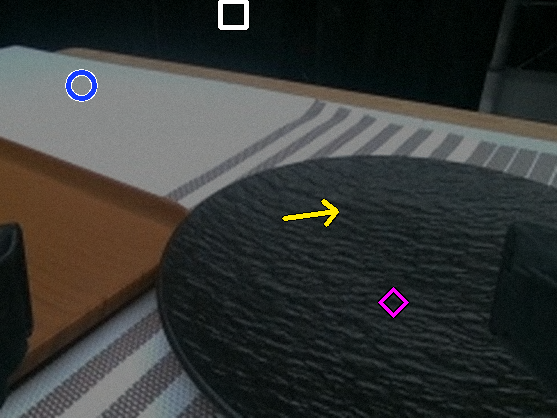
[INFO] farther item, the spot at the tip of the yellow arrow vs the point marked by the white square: the point marked by the white square
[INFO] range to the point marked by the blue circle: 50.7 centimeters
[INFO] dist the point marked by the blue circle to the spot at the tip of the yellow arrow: 36.5 centimeters
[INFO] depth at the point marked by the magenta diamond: 21.1 centimeters
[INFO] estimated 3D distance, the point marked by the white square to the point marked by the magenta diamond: 149.3 centimeters
